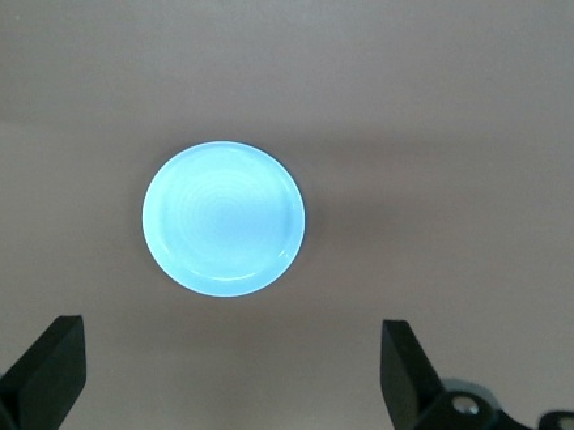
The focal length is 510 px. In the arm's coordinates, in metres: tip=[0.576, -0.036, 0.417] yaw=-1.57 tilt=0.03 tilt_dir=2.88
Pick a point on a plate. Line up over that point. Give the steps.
Plate: pixel (222, 205)
Going straight down, the gripper lands at: (261, 146)
Offset right in the image ≈ -0.046 m
Offset up in the image ≈ -0.070 m
Image right, in the arm's axes = (cos(yaw), sin(yaw)) = (cos(-1.57), sin(-1.57)) = (0.001, -1.000)
Image up, in the arm's axes = (-sin(yaw), cos(yaw)) = (1.000, 0.001)
Move = offset right * image right + offset up * image up = -0.046 * (0.001, -1.000) + (-0.070) * (1.000, 0.001) = (-0.070, 0.046) m
New position = tip + move = (0.576, -0.036) + (-0.070, 0.046) = (0.506, 0.010) m
Length of the move = sqrt((-0.070)^2 + 0.046^2) = 0.084 m
Already lined up (within 0.02 m)? 0.084 >= 0.02, so no
